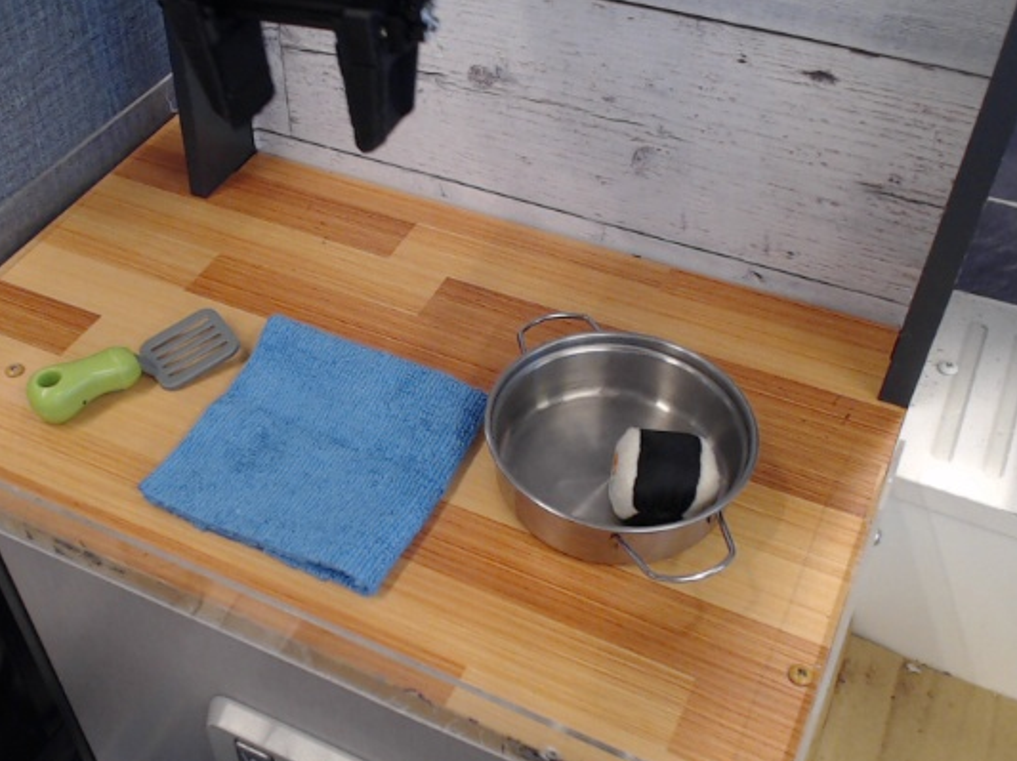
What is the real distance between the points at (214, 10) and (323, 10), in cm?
4.0
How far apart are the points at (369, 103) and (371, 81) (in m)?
0.009
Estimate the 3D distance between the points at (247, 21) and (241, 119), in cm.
3.2
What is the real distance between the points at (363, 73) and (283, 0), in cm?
3.7
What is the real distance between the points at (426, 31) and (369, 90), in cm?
2.5
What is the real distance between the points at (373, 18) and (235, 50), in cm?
7.0
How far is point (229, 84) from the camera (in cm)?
39.3
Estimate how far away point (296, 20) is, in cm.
36.6
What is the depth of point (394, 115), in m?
0.383
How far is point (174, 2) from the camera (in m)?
0.372
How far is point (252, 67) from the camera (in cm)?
40.2
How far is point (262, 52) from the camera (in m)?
0.405
